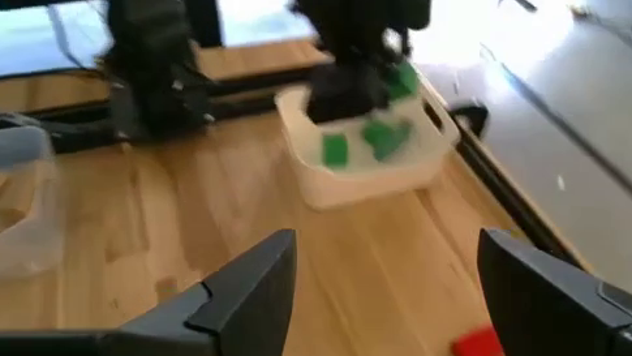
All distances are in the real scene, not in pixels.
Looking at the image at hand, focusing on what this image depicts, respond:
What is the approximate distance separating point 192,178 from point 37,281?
18.7 cm

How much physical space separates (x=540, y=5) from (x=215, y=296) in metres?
3.413

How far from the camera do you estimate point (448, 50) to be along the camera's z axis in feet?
7.964

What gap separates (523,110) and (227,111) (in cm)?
188.7

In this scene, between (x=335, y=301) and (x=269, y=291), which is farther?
(x=335, y=301)

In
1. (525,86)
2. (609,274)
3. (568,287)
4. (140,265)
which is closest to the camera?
(568,287)

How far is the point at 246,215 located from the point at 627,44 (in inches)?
120.15

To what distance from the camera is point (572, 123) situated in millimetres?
2002

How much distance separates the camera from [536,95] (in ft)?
7.047

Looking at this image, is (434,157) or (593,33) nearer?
(434,157)

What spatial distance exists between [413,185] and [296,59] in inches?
12.75

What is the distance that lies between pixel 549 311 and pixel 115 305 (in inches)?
17.18

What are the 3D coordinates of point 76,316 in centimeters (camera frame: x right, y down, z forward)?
(-22.5, 13.0, 41.8)

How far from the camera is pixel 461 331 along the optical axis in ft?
1.349

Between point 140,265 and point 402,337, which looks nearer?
point 402,337

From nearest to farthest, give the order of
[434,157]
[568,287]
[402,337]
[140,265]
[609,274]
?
[568,287], [402,337], [140,265], [434,157], [609,274]

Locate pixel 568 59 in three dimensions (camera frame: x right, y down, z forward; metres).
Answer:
(1.522, -0.715, 2.398)

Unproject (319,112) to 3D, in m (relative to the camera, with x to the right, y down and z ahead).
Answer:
(0.004, -0.053, 0.342)

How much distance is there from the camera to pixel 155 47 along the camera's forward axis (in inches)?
18.19

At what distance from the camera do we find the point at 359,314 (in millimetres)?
422

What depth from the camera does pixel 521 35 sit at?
8.439ft

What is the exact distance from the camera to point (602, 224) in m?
1.574

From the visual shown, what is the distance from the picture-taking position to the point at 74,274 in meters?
0.447
